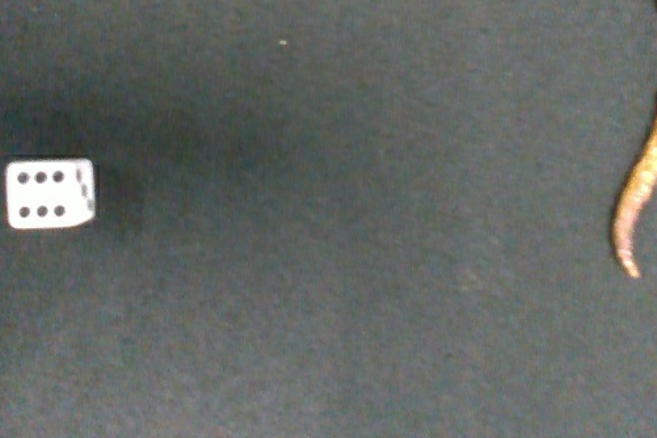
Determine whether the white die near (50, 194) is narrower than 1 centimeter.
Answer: nope
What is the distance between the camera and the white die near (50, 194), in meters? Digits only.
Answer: 0.194
